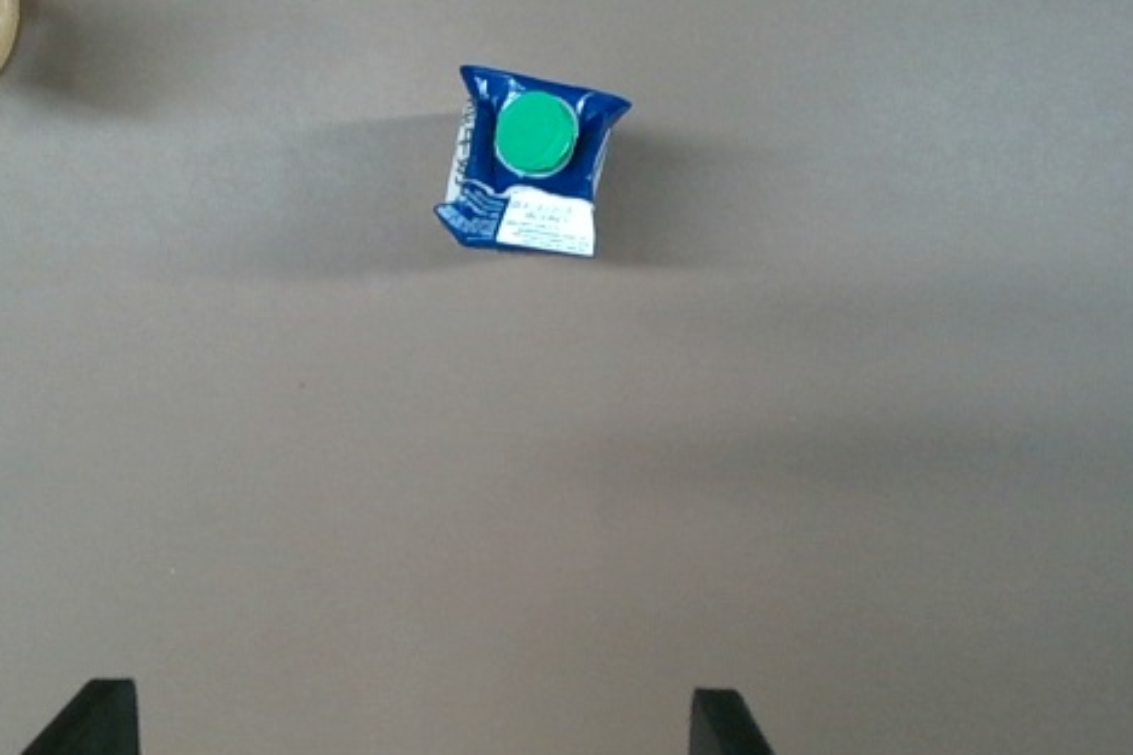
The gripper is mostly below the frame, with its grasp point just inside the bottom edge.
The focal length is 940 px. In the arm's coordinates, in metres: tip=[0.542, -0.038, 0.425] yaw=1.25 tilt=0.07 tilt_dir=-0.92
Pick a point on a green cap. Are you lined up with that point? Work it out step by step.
Green cap: at (541, 127)
Where the gripper would land: (487, 382)
Gap right in the picture ≈ 0.029 m
Gap up in the picture ≈ 0.131 m
Picture right, in the arm's axes = (cos(yaw), sin(yaw)) = (cos(1.25), sin(1.25)) = (0.315, 0.949)
Picture up, in the arm's axes = (-sin(yaw), cos(yaw)) = (-0.949, 0.315)
Move = gap right × picture right + gap up × picture up = 0.029 × (0.315, 0.949) + 0.131 × (-0.949, 0.315) = (-0.115, 0.069) m
Goal = tip + move = (0.542, -0.038) + (-0.115, 0.069) = (0.427, 0.031) m
Length of the move = √((-0.115)² + 0.069²) = 0.134 m
Lined up (within 0.02 m)? 0.134 ≥ 0.02, so no
